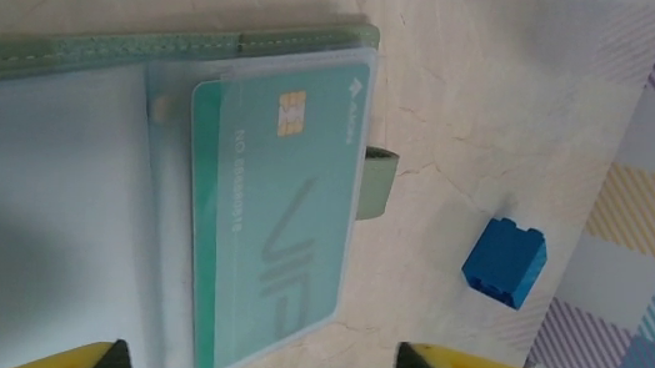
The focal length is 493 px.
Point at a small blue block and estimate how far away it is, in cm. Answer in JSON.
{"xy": [504, 261], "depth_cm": 28.4}
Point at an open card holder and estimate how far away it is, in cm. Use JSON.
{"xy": [5, 207], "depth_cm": 8.8}
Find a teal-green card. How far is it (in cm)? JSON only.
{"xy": [272, 221], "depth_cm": 13.2}
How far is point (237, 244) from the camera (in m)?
0.127
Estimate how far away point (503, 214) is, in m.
0.310
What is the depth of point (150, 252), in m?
0.114
